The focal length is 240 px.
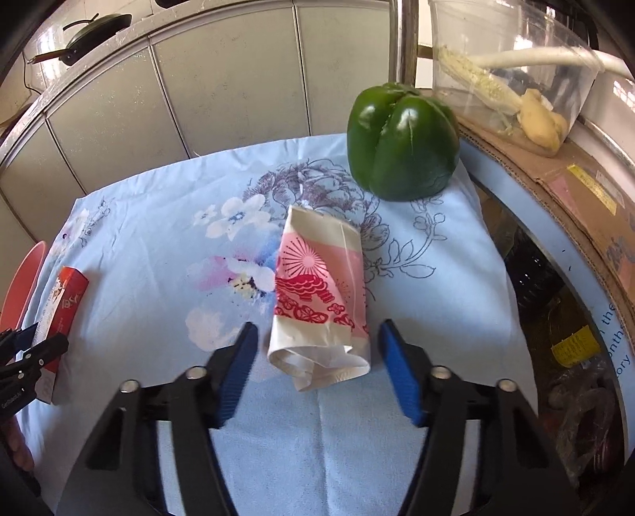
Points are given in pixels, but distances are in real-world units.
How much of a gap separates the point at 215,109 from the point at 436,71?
59.2 cm

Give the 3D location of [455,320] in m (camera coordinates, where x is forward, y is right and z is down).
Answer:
(0.122, 0.079, 0.034)

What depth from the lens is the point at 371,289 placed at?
0.141 m

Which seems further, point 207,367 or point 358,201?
point 358,201

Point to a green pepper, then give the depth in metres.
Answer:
[403, 144], 0.130 metres

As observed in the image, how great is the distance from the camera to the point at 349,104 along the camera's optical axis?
2.293ft

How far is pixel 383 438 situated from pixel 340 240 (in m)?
0.107

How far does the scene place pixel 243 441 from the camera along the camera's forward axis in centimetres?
9.5

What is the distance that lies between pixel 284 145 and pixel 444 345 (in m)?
0.219

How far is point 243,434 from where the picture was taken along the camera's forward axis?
3.85 inches

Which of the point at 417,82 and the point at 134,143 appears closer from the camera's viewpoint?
the point at 417,82

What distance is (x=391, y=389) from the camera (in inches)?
4.20

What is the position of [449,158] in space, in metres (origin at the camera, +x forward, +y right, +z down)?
(0.141, 0.091, -0.071)

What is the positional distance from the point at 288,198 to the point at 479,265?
0.490 feet

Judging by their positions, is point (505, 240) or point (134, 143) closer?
point (505, 240)

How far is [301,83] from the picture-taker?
1.938 feet

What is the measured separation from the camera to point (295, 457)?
0.090m

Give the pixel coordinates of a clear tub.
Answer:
(512,67)

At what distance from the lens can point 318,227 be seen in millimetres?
133
